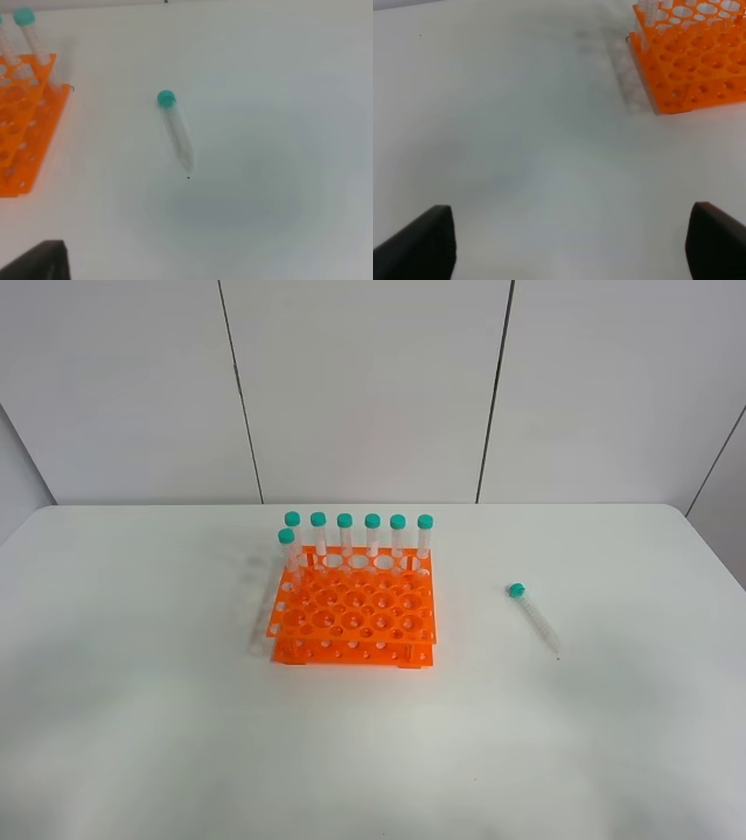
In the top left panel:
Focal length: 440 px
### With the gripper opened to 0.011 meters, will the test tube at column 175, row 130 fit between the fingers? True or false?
False

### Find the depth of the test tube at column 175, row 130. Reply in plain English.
The depth of the test tube at column 175, row 130 is 51 centimeters.

